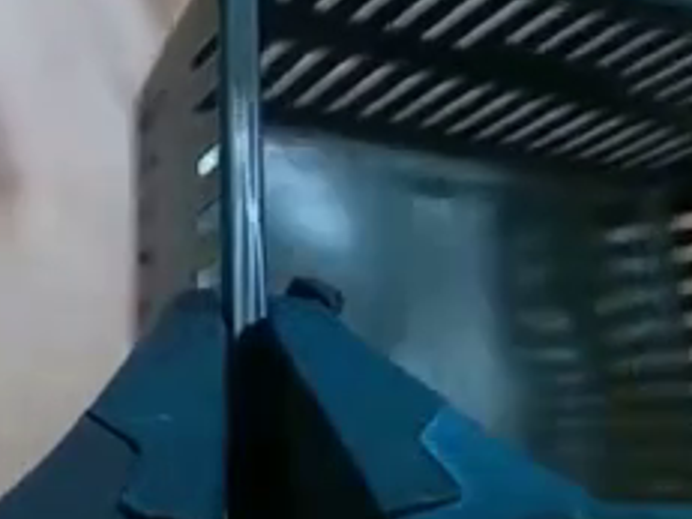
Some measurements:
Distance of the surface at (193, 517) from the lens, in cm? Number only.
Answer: 6.2
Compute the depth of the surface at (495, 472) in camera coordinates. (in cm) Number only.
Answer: 7.1
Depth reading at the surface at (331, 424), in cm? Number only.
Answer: 7.6
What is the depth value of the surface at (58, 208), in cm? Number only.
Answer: 28.2
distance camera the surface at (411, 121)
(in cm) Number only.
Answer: 18.9
